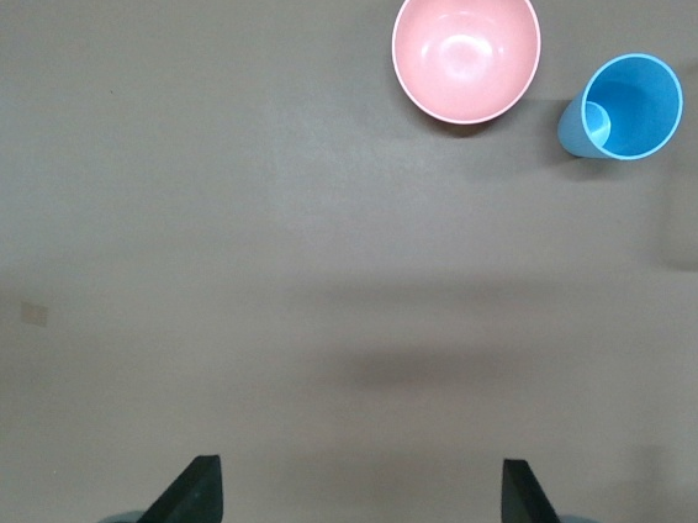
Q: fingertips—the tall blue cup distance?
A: Around 44.0 centimeters to the tall blue cup.
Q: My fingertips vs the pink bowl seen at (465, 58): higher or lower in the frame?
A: In the frame, the fingertips appear lower than the pink bowl seen at (465, 58).
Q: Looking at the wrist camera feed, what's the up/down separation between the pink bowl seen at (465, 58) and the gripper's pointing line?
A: 25.6 centimeters up.
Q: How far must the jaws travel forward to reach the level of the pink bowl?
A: Still 33.5 centimeters.
